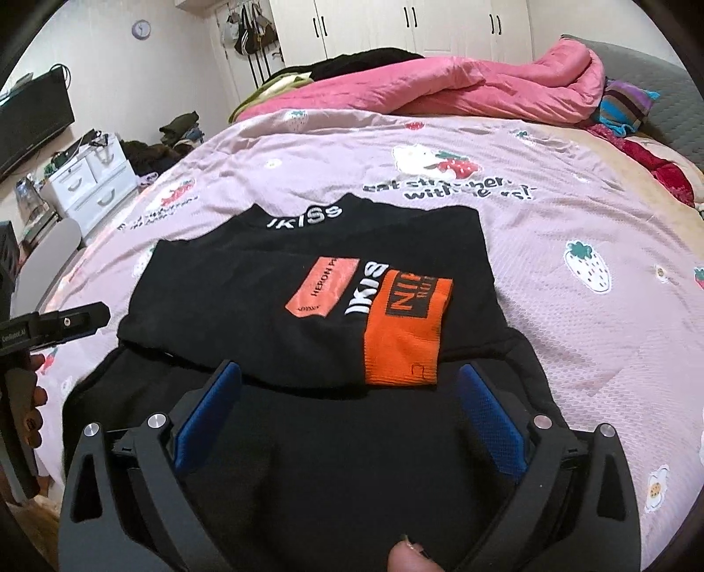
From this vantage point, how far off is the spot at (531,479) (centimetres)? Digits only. 4.2
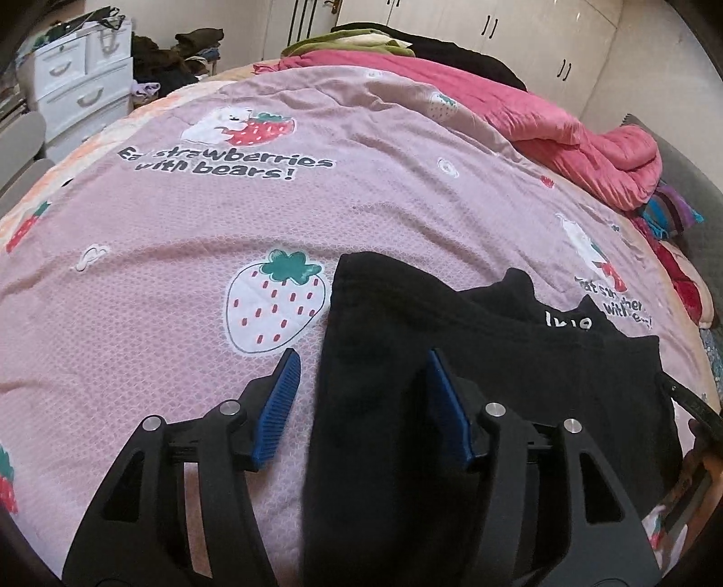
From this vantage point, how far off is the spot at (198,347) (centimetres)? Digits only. 12.7
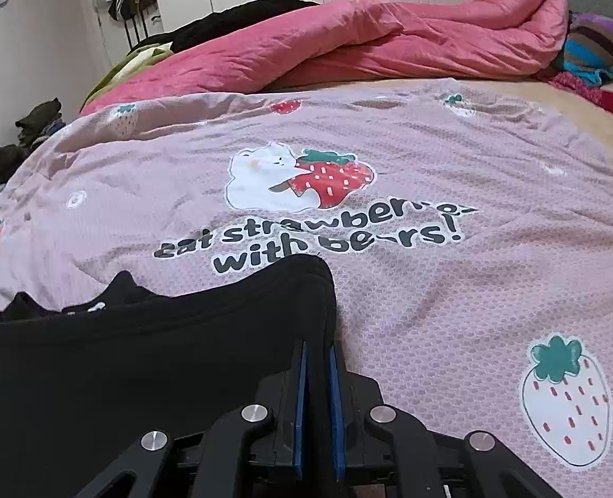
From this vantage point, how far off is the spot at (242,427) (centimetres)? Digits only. 6.5
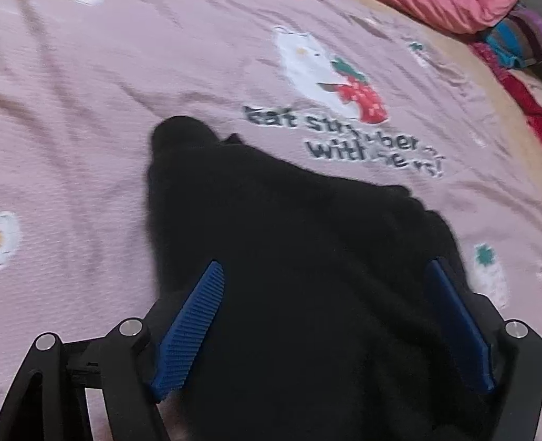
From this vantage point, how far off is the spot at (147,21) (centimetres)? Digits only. 26.1
